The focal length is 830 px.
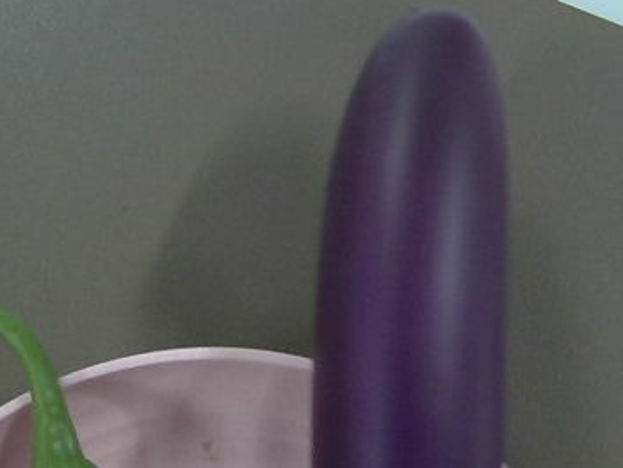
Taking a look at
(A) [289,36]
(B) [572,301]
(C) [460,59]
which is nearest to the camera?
(C) [460,59]

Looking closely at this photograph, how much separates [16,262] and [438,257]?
0.435 ft

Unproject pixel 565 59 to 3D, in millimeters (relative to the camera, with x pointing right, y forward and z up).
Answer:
(77, 258, 53)

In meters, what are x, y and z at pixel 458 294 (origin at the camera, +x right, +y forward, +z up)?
(0.029, 0.168, -0.012)

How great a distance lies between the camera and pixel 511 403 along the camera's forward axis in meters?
0.229

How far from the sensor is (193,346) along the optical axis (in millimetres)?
232

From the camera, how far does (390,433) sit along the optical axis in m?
0.162

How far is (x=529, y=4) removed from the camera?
0.862 ft

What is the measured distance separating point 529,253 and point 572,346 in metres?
0.028

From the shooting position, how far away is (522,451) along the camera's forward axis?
22.5 cm

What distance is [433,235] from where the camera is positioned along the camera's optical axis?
6.69 inches

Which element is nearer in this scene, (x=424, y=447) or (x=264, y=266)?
(x=424, y=447)

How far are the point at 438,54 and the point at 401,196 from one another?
0.043 metres

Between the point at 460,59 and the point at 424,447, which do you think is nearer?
the point at 424,447

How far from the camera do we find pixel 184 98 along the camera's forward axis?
0.254 metres

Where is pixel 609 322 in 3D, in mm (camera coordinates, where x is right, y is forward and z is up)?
(82, 235, -25)

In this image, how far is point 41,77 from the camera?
25.6 cm

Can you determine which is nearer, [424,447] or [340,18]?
[424,447]

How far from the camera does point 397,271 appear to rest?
0.551 feet

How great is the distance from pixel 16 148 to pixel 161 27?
5.9cm

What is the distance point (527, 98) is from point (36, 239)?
153 millimetres

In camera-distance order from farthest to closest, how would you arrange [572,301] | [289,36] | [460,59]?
[289,36] → [572,301] → [460,59]

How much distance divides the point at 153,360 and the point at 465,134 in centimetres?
9.1
